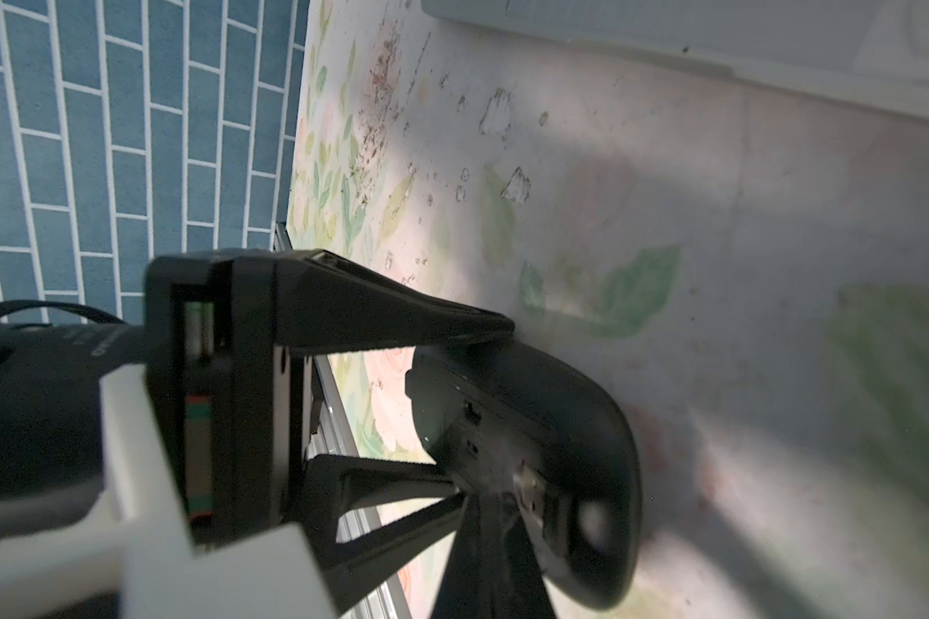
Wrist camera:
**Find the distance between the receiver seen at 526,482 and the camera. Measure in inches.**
approx. 4 inches

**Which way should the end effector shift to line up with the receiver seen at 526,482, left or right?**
right

